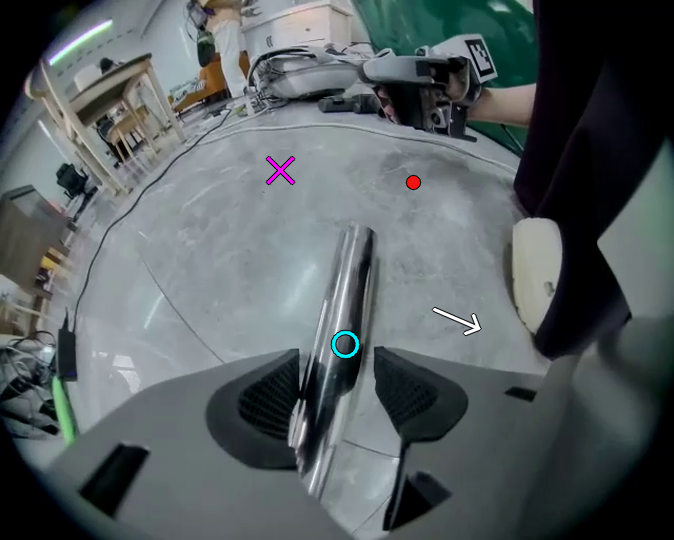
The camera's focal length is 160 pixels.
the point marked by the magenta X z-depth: 0.207 m
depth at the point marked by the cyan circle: 0.095 m
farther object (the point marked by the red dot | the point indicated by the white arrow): the point marked by the red dot
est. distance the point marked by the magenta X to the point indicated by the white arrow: 0.311 m
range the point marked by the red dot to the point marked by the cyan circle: 0.220 m
